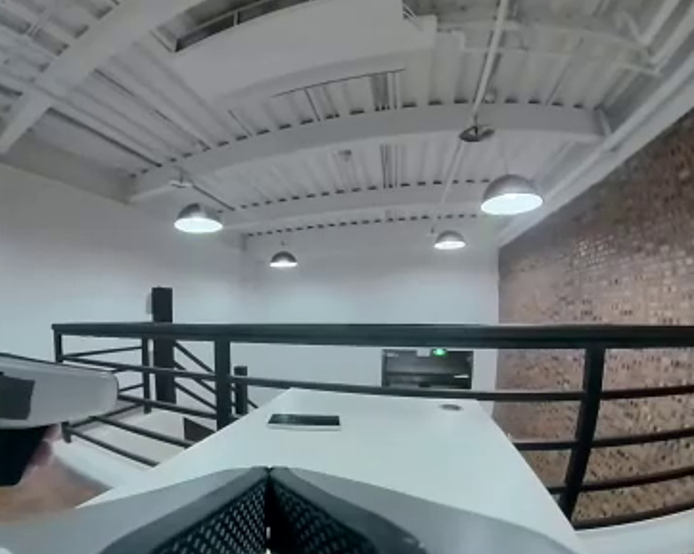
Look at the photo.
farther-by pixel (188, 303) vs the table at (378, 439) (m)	4.06
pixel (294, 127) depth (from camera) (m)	2.99
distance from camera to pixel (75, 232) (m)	2.57
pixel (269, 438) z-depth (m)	0.50
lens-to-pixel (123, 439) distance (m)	1.51
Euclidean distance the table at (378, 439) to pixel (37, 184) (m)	4.05
